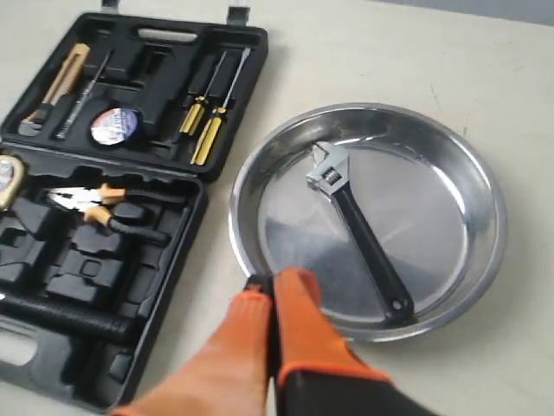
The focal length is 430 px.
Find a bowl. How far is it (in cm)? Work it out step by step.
Position in the image: (484, 260)
Edges: (259, 146), (487, 289)
Size in pixels = sqrt((487 - 259)^2 + (289 - 146)^2) = 269 px
Actual size: about 23.6 cm
Depth = focal length * actual size / size in pixels = 430 * 23.6 / 269 = 37.7 cm
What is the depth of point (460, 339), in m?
0.345
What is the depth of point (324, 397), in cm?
6.3
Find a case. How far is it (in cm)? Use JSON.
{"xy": [174, 251], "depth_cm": 39.4}
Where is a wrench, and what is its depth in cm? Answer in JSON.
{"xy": [360, 230], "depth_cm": 39.6}
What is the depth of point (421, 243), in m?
0.390
